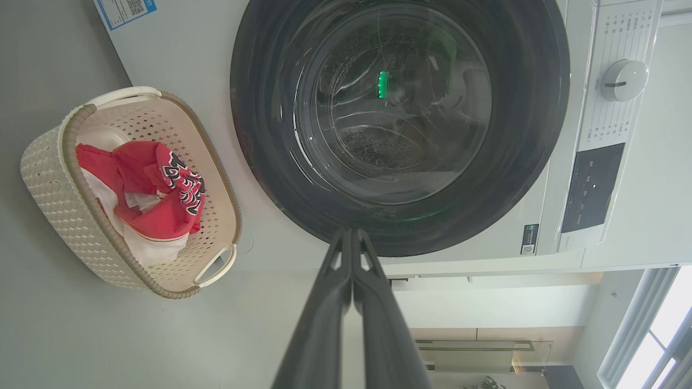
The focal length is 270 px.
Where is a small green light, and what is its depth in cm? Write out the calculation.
Location: (383, 85)
Edge pixels: (382, 71), (382, 98)
Size in pixels = 98 - 71 = 27 px
Real size: about 4.2 cm
Depth = focal length * real size / size in pixels = 270 * 4.2 / 27 = 42.0 cm
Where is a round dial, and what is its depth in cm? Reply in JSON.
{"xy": [624, 80], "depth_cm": 29.8}
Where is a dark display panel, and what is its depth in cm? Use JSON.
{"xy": [589, 189], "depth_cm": 37.3}
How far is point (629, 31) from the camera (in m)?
0.280
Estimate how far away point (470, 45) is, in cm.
35.5
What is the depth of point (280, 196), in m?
0.444
